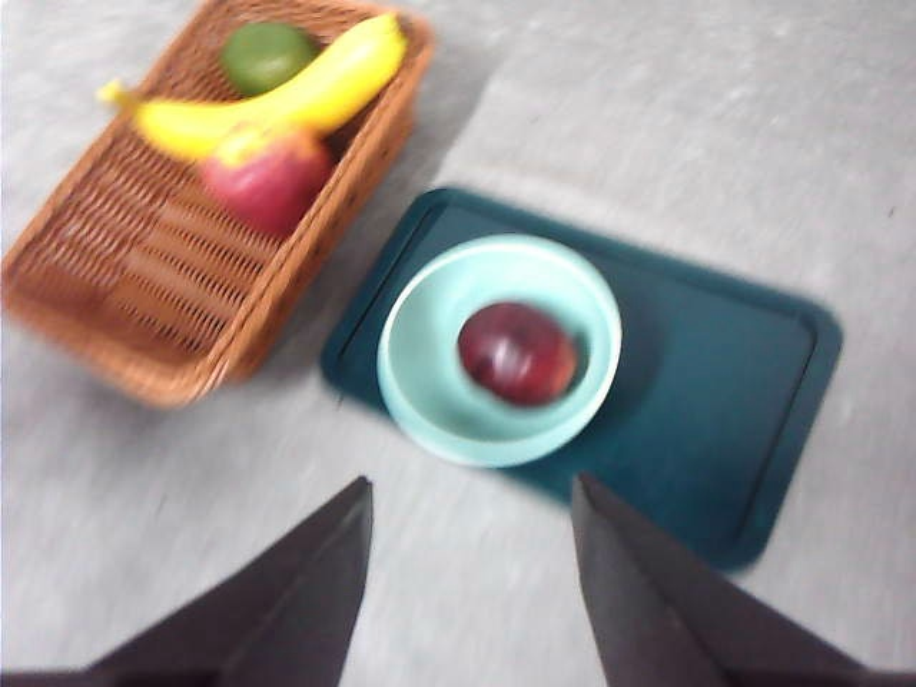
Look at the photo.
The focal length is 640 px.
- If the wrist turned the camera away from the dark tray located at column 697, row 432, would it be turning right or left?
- left
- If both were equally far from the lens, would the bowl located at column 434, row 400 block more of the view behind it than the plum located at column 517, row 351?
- yes
